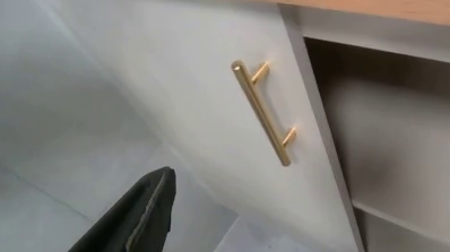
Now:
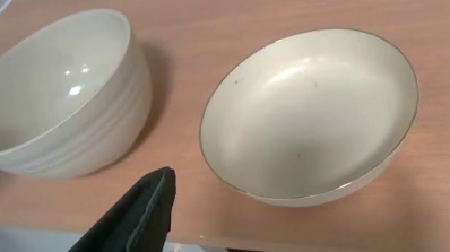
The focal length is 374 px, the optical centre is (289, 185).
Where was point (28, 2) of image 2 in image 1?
out of view
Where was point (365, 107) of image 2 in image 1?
out of view
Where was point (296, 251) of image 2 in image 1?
[423, 18]
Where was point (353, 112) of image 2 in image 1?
out of view
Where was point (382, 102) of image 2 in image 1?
out of view
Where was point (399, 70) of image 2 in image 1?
out of view
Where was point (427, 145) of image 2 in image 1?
out of view
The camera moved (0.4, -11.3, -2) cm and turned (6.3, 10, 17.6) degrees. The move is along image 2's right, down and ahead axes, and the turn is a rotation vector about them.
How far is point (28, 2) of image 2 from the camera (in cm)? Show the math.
In image 1: out of view, so can't triangulate
Estimated depth ≈ 57.0 cm
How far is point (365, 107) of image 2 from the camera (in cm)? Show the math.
In image 1: out of view, so can't triangulate
Estimated depth ≈ 26.8 cm
